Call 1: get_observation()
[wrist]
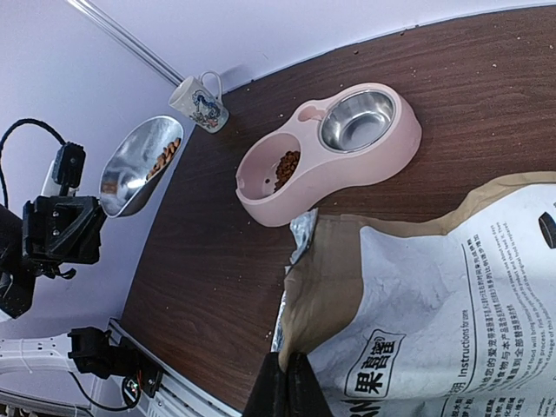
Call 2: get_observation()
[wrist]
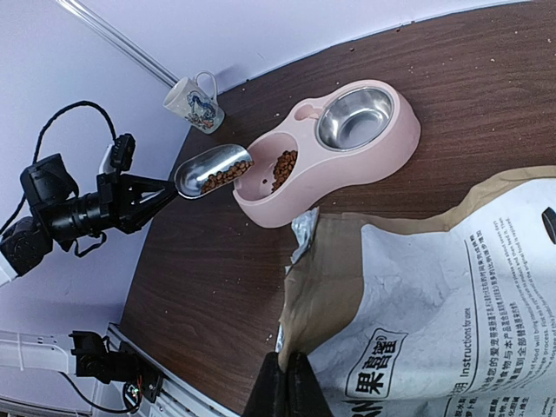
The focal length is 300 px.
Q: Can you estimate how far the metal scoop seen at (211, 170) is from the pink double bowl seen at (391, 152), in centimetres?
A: 24.5
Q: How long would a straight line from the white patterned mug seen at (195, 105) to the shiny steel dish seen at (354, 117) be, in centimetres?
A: 40.0
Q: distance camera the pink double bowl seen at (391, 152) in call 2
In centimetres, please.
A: 34.5
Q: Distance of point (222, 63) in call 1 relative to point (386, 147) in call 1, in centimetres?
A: 60.1
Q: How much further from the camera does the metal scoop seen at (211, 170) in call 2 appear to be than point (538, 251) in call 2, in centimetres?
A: 25.3
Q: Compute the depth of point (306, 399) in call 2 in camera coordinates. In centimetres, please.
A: 6.4
